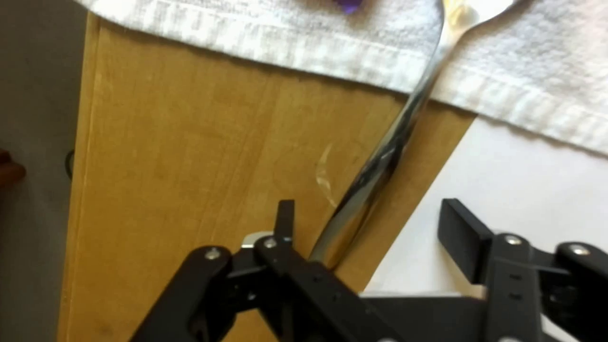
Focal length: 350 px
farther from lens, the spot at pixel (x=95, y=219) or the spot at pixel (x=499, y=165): the spot at pixel (x=95, y=219)
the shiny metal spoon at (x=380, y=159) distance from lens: 159 mm
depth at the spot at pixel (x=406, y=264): 181 mm
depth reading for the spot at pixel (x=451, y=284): 182 mm
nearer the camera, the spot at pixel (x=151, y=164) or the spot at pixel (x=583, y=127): the spot at pixel (x=583, y=127)
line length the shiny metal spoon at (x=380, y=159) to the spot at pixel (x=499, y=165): 54 mm
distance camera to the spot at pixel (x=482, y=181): 162 mm
